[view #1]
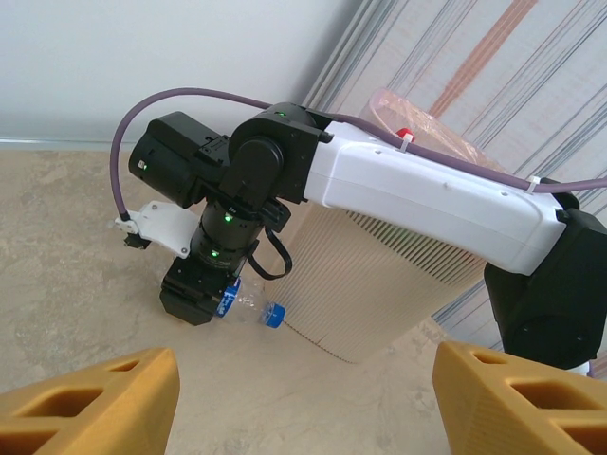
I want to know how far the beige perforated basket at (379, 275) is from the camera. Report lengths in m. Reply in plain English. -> From the lens, the beige perforated basket at (379, 275) is about 0.442m away.
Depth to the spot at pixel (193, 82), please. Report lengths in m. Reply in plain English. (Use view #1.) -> Looking through the camera, the spot at pixel (193, 82) is about 0.724m away.
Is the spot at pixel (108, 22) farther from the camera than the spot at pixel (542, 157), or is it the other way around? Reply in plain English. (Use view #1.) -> Given the spot at pixel (108, 22) and the spot at pixel (542, 157), the farther one from the lens is the spot at pixel (542, 157).
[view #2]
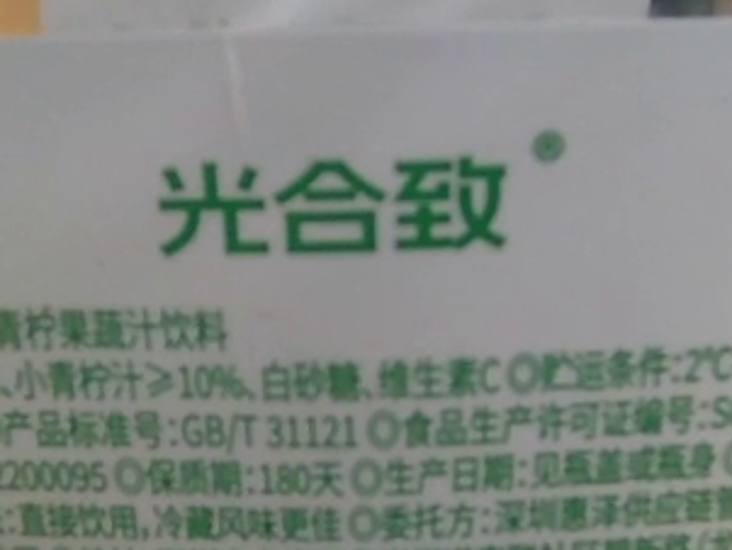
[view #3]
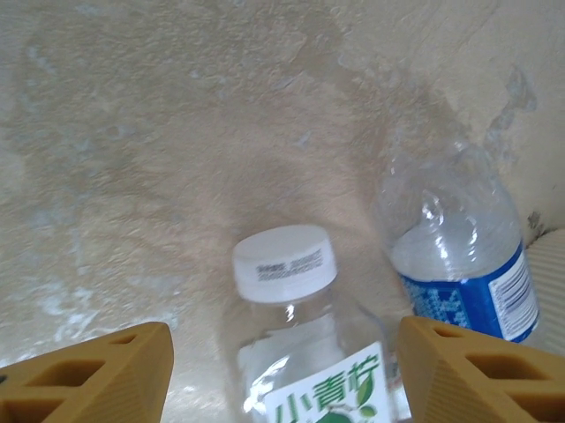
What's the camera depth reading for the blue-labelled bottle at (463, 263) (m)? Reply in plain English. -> From the lens, the blue-labelled bottle at (463, 263) is about 0.138m away.
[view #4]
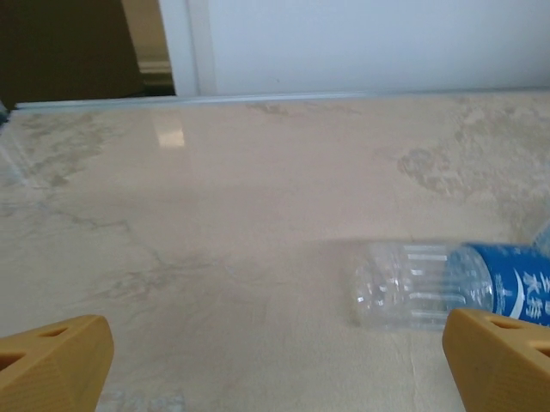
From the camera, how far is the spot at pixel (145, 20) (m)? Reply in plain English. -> Measured from the camera, the spot at pixel (145, 20) is 0.449m away.
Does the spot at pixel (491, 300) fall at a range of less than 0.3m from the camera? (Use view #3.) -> Yes.
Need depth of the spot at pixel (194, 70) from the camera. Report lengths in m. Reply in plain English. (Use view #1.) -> Along the camera's viewing axis, the spot at pixel (194, 70) is 0.704m out.
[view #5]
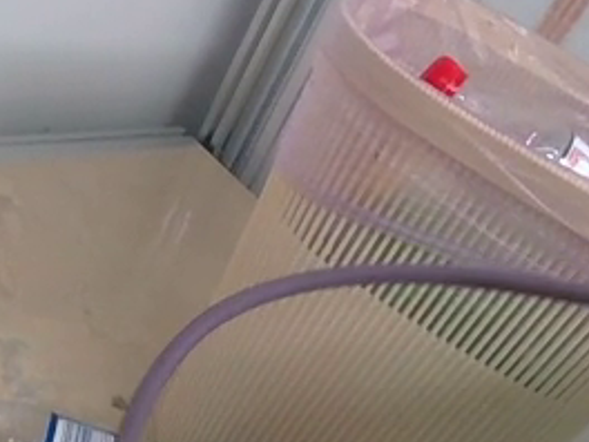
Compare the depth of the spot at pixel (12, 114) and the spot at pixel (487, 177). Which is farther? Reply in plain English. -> Ranking the spot at pixel (12, 114) and the spot at pixel (487, 177) by depth, the farther comes out as the spot at pixel (12, 114).
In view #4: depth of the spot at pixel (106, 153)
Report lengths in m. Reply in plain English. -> By my estimate, the spot at pixel (106, 153) is 0.370m from the camera.
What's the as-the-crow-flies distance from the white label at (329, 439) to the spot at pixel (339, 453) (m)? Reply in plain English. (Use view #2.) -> A straight line from the white label at (329, 439) to the spot at pixel (339, 453) would be 0.001m long.
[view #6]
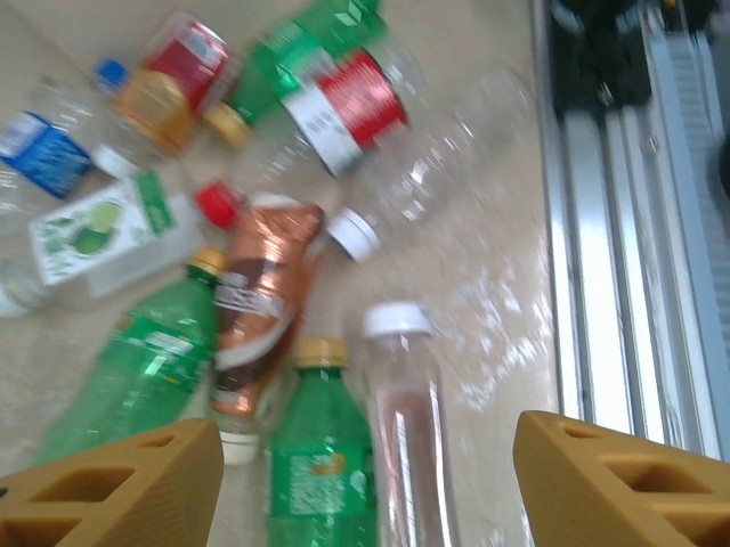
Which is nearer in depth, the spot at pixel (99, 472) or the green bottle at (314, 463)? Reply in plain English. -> Comparing the spot at pixel (99, 472) with the green bottle at (314, 463), the nearer to the camera is the spot at pixel (99, 472).
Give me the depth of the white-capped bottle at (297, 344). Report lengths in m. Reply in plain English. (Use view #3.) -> The scene depth at the white-capped bottle at (297, 344) is 0.130m.
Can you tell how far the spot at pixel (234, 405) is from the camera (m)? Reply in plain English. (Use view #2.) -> Measured from the camera, the spot at pixel (234, 405) is 0.057m away.
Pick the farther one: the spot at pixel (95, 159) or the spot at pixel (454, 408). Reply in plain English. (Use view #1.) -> Between the spot at pixel (95, 159) and the spot at pixel (454, 408), the more distant from the lens is the spot at pixel (95, 159).
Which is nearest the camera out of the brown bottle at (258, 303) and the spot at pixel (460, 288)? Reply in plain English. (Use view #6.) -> Of the brown bottle at (258, 303) and the spot at pixel (460, 288), the camera is closer to the brown bottle at (258, 303).
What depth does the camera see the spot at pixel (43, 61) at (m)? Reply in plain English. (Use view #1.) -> The spot at pixel (43, 61) sits 0.533m from the camera.
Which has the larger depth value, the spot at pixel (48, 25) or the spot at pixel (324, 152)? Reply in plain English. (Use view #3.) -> Measured from the camera, the farther of the spot at pixel (48, 25) and the spot at pixel (324, 152) is the spot at pixel (324, 152).
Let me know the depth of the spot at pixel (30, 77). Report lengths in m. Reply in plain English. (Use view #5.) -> The estimated depth of the spot at pixel (30, 77) from the camera is 0.830m.
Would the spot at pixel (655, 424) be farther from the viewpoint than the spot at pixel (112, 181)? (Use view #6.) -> No.
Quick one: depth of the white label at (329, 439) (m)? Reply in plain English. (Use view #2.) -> The white label at (329, 439) lies at roughly 0.058m from the camera.
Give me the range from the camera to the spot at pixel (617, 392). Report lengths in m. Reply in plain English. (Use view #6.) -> The spot at pixel (617, 392) appears at a camera distance of 0.278m.
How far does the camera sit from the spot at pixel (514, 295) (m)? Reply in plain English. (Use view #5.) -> Looking through the camera, the spot at pixel (514, 295) is about 0.401m away.
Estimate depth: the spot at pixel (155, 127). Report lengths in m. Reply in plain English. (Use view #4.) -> Relative to the camera, the spot at pixel (155, 127) sits at a depth of 0.406m.
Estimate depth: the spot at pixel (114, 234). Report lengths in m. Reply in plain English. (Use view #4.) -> From the lens, the spot at pixel (114, 234) is about 0.295m away.
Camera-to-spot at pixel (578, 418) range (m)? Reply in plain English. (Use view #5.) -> The spot at pixel (578, 418) appears at a camera distance of 0.451m.
